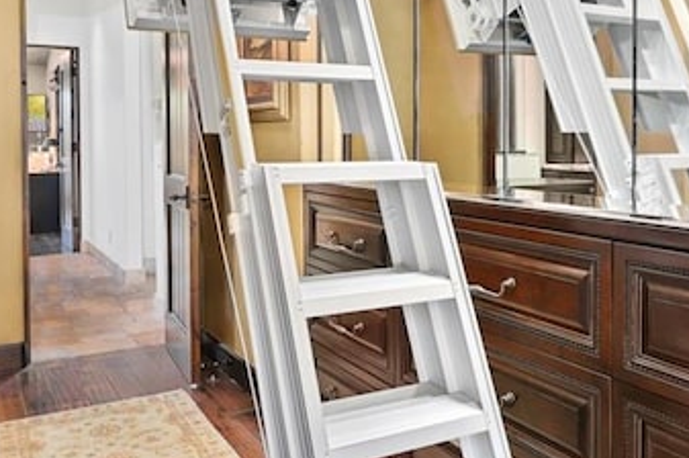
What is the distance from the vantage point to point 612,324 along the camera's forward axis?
5.13ft

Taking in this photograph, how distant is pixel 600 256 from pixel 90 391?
116 inches

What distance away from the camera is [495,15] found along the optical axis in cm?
250

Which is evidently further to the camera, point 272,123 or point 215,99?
point 272,123

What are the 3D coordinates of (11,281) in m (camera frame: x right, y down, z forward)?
(-1.82, 0.27, 4.06)

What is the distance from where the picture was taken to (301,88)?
10.4 feet

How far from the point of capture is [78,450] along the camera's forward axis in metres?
3.07

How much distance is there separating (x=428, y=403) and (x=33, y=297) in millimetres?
5050

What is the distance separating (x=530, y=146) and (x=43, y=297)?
15.3 ft

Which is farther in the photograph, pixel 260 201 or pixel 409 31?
pixel 409 31

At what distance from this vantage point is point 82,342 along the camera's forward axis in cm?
460

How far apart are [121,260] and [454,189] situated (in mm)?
4842

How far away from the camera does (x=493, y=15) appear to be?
2.51 metres

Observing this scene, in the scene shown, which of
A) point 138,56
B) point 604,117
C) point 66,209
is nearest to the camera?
point 604,117

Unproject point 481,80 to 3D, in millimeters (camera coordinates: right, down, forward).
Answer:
(510, -553, 2621)

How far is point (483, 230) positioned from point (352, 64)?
1.85 ft

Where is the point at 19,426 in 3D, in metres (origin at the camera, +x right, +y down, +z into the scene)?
(-1.43, 0.85, 3.33)

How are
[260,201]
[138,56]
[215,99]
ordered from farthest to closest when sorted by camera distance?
[138,56]
[215,99]
[260,201]

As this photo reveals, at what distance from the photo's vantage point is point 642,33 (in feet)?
6.78

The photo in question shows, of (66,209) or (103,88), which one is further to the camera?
(66,209)

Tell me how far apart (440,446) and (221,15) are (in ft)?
4.62

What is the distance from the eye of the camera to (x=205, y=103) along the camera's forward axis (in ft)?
6.47

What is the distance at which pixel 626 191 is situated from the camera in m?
2.05
